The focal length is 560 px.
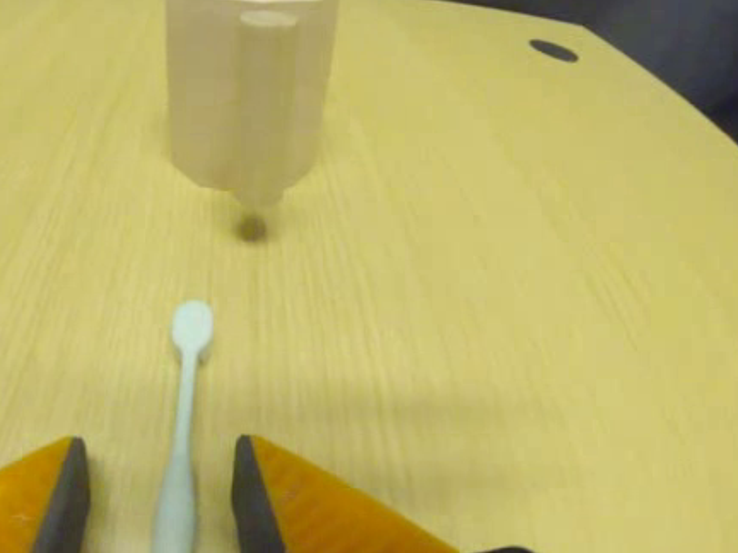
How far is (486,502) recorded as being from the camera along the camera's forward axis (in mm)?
172

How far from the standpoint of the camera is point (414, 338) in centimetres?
21.4

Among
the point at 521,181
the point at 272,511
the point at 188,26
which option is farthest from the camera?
the point at 521,181

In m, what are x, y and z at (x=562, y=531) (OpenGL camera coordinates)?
(0.077, -0.096, -0.169)

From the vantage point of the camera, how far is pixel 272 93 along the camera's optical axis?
18.3 centimetres

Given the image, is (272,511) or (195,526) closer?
(272,511)

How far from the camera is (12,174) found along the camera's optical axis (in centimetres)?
23.1

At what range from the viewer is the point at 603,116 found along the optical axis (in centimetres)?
42.9

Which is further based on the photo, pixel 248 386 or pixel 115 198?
pixel 115 198

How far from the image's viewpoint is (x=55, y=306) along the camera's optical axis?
0.601 feet

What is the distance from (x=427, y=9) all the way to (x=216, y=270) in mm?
491

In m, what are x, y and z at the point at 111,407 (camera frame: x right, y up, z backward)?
(-0.079, -0.049, -0.162)

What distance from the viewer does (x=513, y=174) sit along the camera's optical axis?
32.0cm

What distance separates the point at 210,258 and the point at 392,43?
32.3cm

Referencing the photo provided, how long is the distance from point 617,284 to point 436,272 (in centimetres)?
10.4

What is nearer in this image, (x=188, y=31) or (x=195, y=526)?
(x=195, y=526)

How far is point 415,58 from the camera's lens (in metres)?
0.426

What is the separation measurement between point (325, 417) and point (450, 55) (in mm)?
384

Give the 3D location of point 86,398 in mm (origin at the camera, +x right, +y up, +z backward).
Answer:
(-88, -46, -161)

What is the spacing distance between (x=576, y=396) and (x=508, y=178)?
0.153m

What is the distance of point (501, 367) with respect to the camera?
215mm

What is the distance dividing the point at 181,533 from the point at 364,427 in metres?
0.071

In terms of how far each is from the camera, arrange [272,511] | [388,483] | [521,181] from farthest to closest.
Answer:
[521,181] → [388,483] → [272,511]
